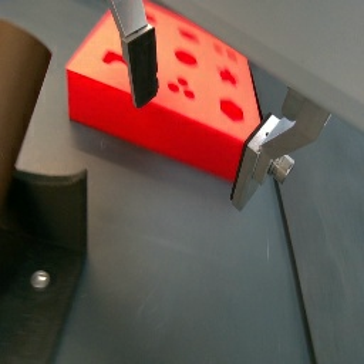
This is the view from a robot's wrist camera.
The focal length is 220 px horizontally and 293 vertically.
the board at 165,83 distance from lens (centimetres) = 26.6
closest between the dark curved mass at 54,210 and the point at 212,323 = dark curved mass at 54,210
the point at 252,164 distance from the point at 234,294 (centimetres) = 13.7
